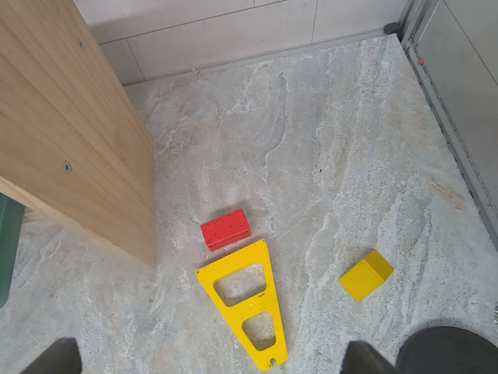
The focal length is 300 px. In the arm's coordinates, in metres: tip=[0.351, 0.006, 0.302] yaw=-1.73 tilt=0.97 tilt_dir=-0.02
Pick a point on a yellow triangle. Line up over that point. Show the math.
Yellow triangle: pixel (271, 305)
Spot straight below the gripper: (258, 355)
Gap right in the picture ≈ 0.019 m
Gap up in the picture ≈ 0.048 m
Picture right, in the arm's axes = (cos(yaw), sin(yaw)) = (cos(-1.73), sin(-1.73)) = (-0.159, -0.987)
Picture up, in the arm's axes = (-sin(yaw), cos(yaw)) = (0.987, -0.159)
Move = gap right * picture right + gap up * picture up = 0.019 * (-0.159, -0.987) + 0.048 * (0.987, -0.159) = (0.044, -0.026) m
New position = tip + move = (0.351, 0.006) + (0.044, -0.026) = (0.395, -0.020) m
Distance to move = sqrt(0.044^2 + (-0.026)^2) = 0.051 m
Lined up before moving (within 0.02 m)? 0.051 >= 0.02, so no
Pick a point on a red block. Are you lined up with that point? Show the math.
Red block: pixel (224, 229)
Spot straight below the gripper: (258, 355)
Gap right in the picture ≈ -0.034 m
Gap up in the picture ≈ 0.130 m
Picture right, in the arm's axes = (cos(yaw), sin(yaw)) = (cos(-1.73), sin(-1.73)) = (-0.159, -0.987)
Picture up, in the arm's axes = (-sin(yaw), cos(yaw)) = (0.987, -0.159)
Move = gap right * picture right + gap up * picture up = -0.034 * (-0.159, -0.987) + 0.130 * (0.987, -0.159) = (0.134, 0.013) m
New position = tip + move = (0.351, 0.006) + (0.134, 0.013) = (0.485, 0.019) m
Distance to move = sqrt(0.134^2 + 0.013^2) = 0.135 m
Lined up (within 0.02 m)? 0.135 >= 0.02, so no
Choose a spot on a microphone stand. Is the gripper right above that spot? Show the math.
Microphone stand: pixel (459, 371)
Spot straight below the gripper: (258, 355)
Gap right in the picture ≈ 0.195 m
Gap up in the picture ≈ -0.011 m
Picture right, in the arm's axes = (cos(yaw), sin(yaw)) = (cos(-1.73), sin(-1.73)) = (-0.159, -0.987)
Picture up, in the arm's axes = (-sin(yaw), cos(yaw)) = (0.987, -0.159)
Move = gap right * picture right + gap up * picture up = 0.195 * (-0.159, -0.987) + (-0.011) * (0.987, -0.159) = (-0.042, -0.191) m
New position = tip + move = (0.351, 0.006) + (-0.042, -0.191) = (0.309, -0.185) m
Distance to move = sqrt((-0.042)^2 + (-0.191)^2) = 0.196 m
Lined up (within 0.02 m)? 0.196 >= 0.02, so no
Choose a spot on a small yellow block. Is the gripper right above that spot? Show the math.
Small yellow block: pixel (366, 274)
Spot straight below the gripper: (258, 355)
Gap right in the picture ≈ 0.126 m
Gap up in the picture ≈ 0.076 m
Picture right, in the arm's axes = (cos(yaw), sin(yaw)) = (cos(-1.73), sin(-1.73)) = (-0.159, -0.987)
Picture up, in the arm's axes = (-sin(yaw), cos(yaw)) = (0.987, -0.159)
Move = gap right * picture right + gap up * picture up = 0.126 * (-0.159, -0.987) + 0.076 * (0.987, -0.159) = (0.055, -0.136) m
New position = tip + move = (0.351, 0.006) + (0.055, -0.136) = (0.406, -0.130) m
Distance to move = sqrt(0.055^2 + (-0.136)^2) = 0.147 m
Lined up (within 0.02 m)? 0.147 >= 0.02, so no
